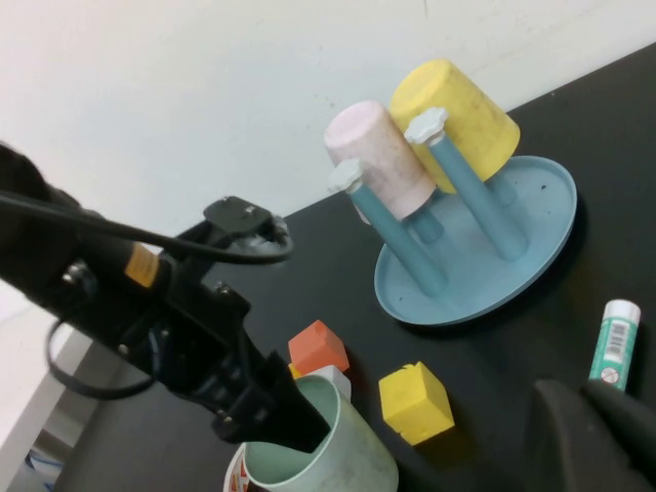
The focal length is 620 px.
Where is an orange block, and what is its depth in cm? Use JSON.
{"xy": [319, 347], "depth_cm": 50.4}
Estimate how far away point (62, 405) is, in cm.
86.9
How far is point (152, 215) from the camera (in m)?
0.889
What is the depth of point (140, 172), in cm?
83.0
